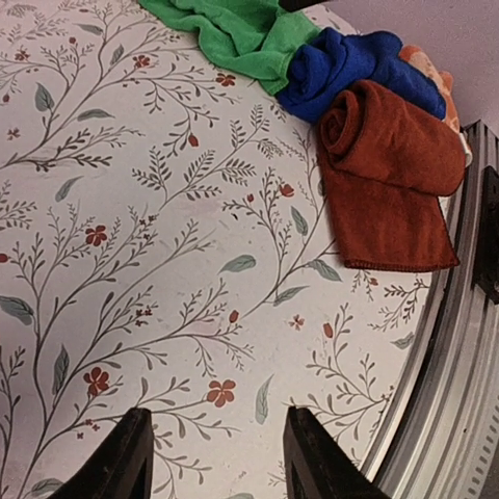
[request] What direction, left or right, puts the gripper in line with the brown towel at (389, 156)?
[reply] right
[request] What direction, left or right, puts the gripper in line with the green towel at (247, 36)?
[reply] right
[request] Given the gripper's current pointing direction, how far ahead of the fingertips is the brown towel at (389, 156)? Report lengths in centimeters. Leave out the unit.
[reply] 20.6
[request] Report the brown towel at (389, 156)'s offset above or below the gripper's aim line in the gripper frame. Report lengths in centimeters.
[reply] 4.0 up
